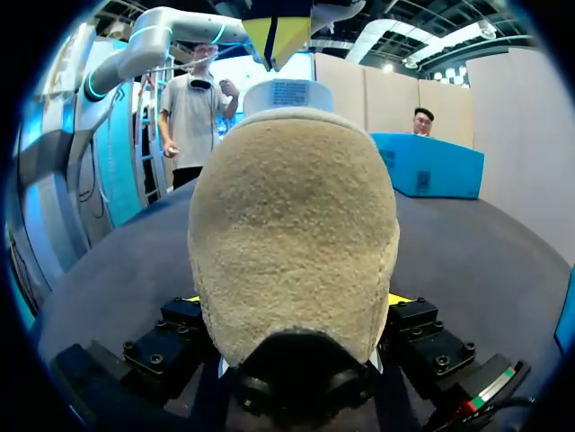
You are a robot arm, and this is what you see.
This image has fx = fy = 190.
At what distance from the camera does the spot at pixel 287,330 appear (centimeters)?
4.7 cm.
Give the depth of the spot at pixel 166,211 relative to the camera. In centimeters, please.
33.2 cm.
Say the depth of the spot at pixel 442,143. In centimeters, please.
31.7 cm.
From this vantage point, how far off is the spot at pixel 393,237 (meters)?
0.058 m.
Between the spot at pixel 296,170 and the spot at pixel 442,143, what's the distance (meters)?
0.454 m.
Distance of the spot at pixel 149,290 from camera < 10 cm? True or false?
False.
